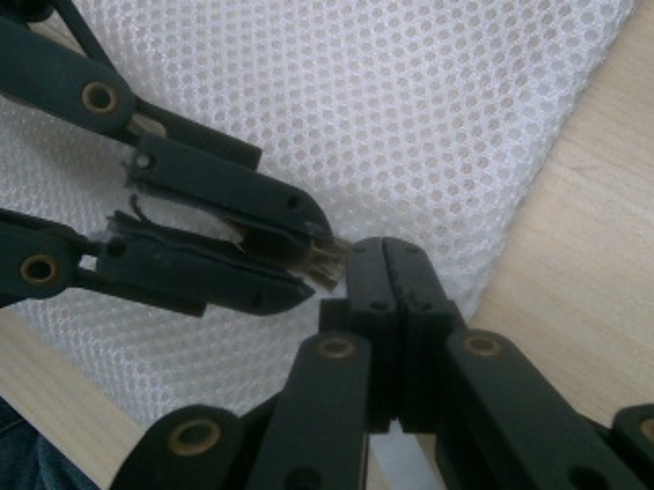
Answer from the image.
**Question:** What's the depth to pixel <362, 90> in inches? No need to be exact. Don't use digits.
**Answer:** four inches

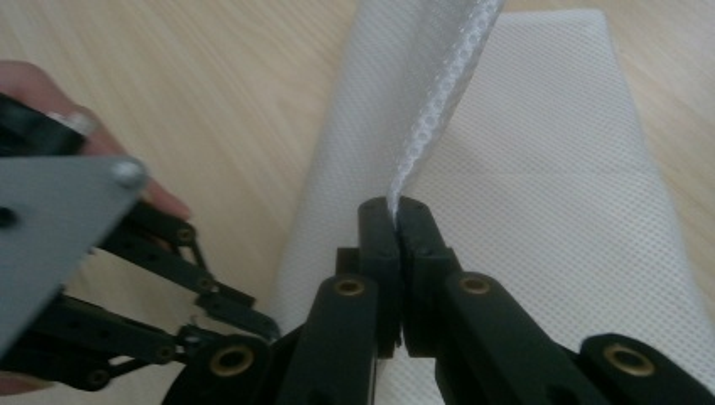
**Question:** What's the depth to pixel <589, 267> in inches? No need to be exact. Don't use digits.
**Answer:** nine inches

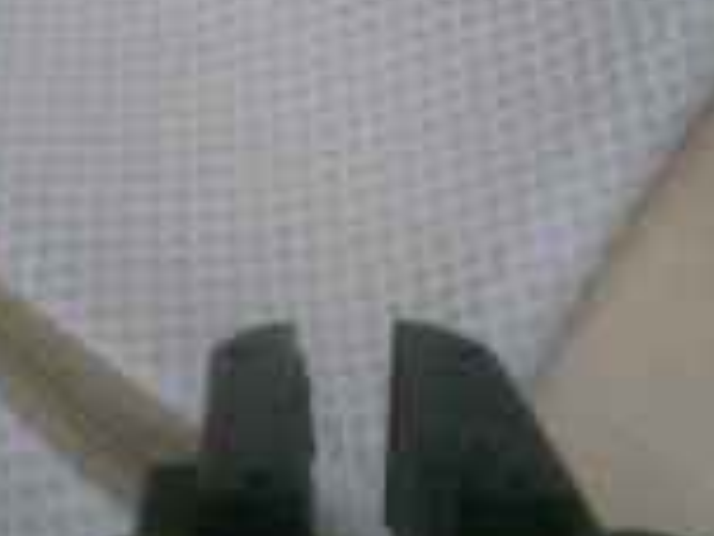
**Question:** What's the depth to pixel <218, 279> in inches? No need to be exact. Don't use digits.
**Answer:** six inches

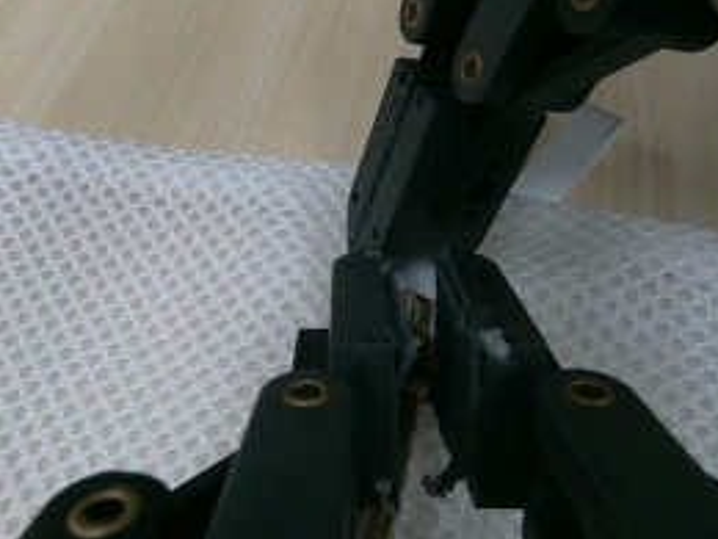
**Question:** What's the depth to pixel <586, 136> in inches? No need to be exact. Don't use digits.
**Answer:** five inches

